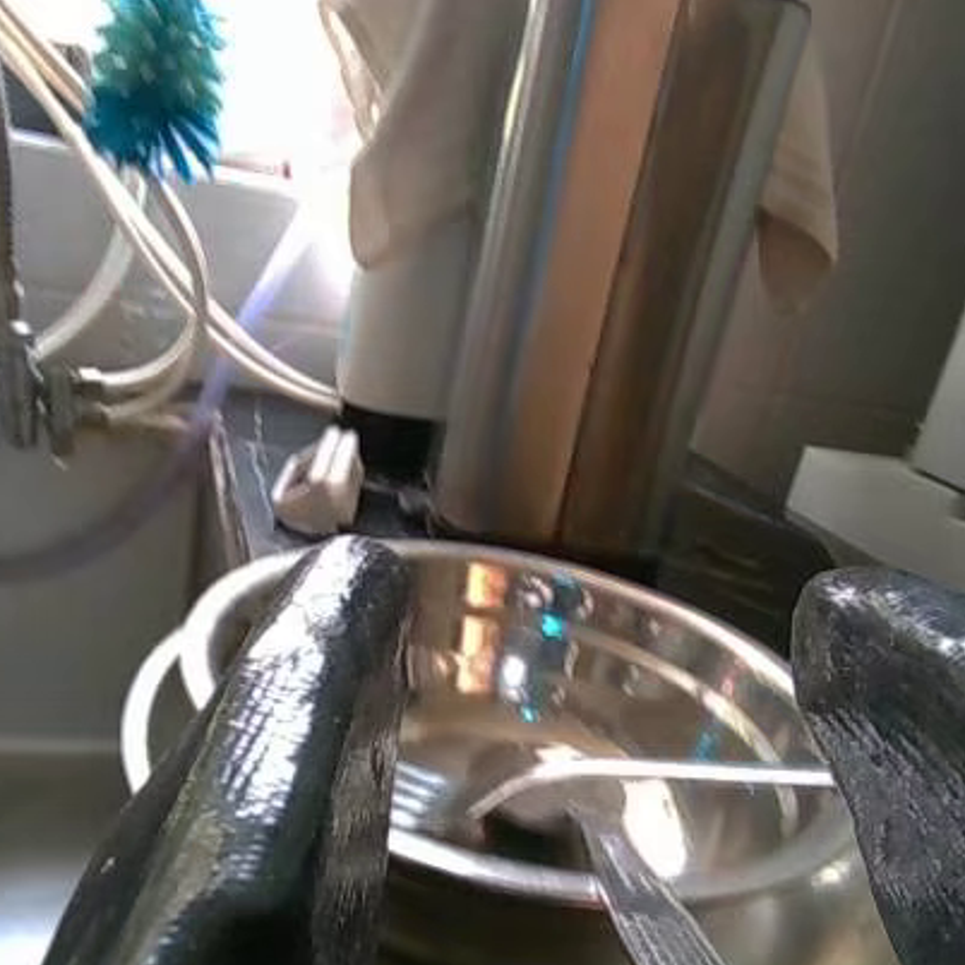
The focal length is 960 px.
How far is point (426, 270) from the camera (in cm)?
48.4
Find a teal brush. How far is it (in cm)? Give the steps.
Position in the image: (154, 114)
Opposite edges: (94, 80), (219, 88)
Apparent span = sqrt((219 - 94)**2 + (88 - 80)**2) = 125 px
True span ~ 5.1 cm
Distance from the camera = focal length * true span / apparent span = 960 * 5.1 / 125 = 39.2 cm
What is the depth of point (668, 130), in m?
0.378
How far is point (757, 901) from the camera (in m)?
0.167
